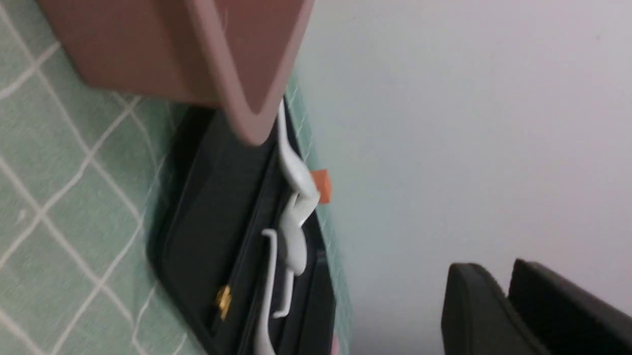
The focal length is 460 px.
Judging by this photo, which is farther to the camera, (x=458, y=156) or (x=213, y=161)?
(x=458, y=156)

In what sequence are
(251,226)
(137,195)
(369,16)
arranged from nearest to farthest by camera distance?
(137,195), (251,226), (369,16)

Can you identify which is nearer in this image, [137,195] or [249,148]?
[137,195]

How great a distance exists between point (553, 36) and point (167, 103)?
45.2cm

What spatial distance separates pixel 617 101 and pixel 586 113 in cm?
3.5

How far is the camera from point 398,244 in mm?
786

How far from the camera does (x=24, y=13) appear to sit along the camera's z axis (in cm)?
18.8

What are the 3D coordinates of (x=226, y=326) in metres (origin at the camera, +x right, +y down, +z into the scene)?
(-0.071, 0.118, 0.362)

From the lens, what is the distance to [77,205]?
8.48 inches

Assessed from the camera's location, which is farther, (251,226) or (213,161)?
(251,226)

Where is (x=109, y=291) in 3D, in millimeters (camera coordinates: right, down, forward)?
(-106, 59, 236)

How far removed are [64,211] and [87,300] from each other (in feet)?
0.150

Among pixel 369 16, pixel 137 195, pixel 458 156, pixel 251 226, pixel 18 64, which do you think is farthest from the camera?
pixel 458 156

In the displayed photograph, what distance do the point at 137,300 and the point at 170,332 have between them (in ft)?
0.147

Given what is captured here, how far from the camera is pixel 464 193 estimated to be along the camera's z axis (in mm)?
692

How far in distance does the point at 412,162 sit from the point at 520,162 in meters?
0.147

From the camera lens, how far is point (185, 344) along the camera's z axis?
309 millimetres

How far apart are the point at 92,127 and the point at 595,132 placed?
596 millimetres

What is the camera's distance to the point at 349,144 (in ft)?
2.249

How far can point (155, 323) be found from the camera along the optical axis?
0.910ft

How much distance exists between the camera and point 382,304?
2.940 feet

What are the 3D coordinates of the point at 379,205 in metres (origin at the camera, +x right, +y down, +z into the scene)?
(0.104, 0.046, 0.745)

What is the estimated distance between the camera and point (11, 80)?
0.182 metres
